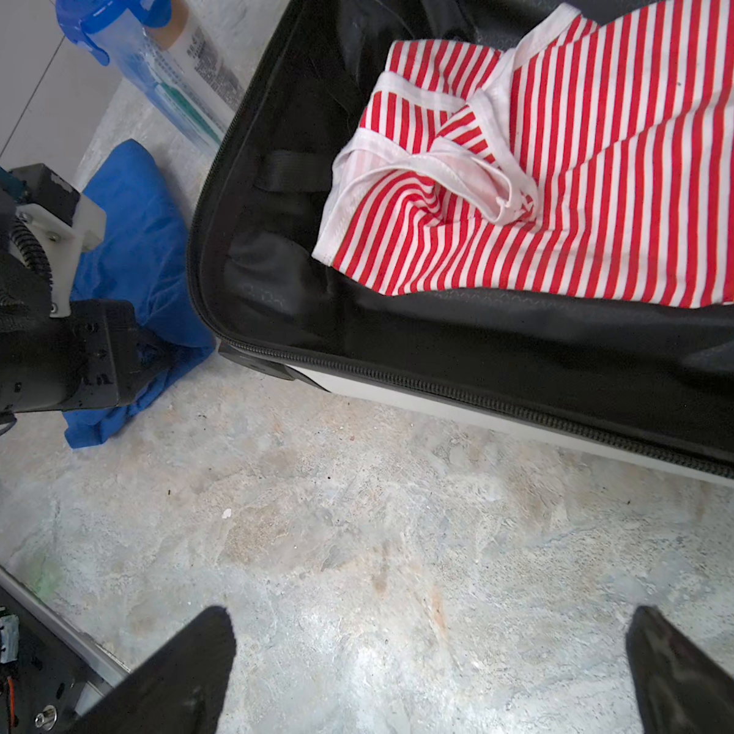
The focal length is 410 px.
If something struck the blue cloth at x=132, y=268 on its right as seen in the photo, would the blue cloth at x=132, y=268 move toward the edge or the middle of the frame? the edge
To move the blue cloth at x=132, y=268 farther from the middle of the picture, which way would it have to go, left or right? left
